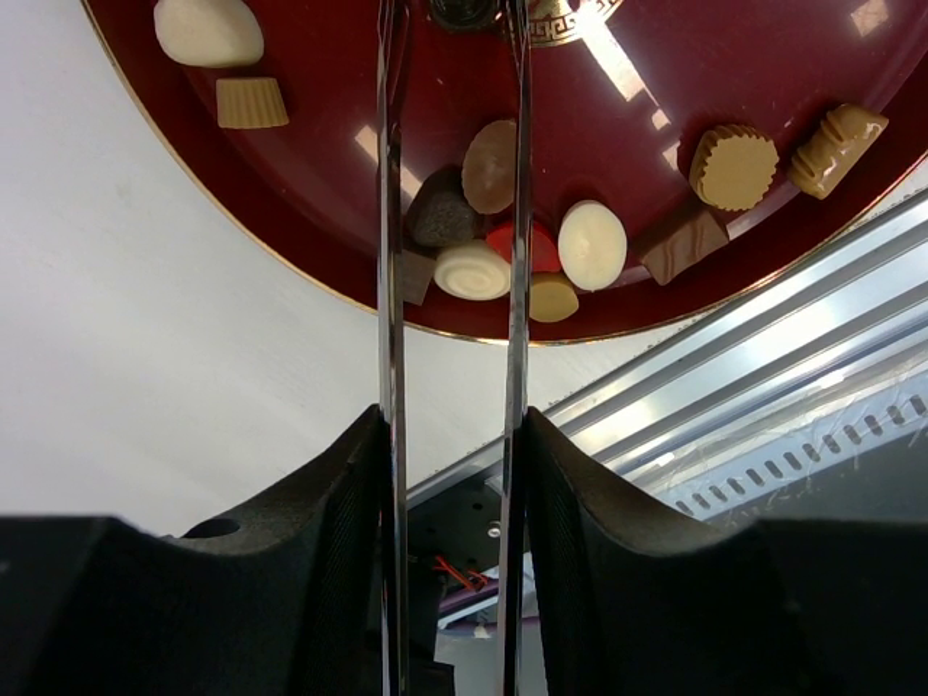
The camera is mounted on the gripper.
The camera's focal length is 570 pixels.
Turning the picture 90 degrees clockwise into portrait, which half would hold the dark chocolate located at (688, 235), the top or bottom? -> bottom
If a card slides sideways across the lens and the dark chocolate located at (688, 235) is still visible after the gold emblem is hidden, which side did the card come from, left or right? -> left
If your eyes travel down the frame, which of the dark chocolate located at (688, 235) or the gold emblem is the final one they meet? -> the dark chocolate
If a printer prints this photo starting from its top edge, which of the gold emblem or the dark chocolate located at (688, 235) gets printed first? -> the gold emblem
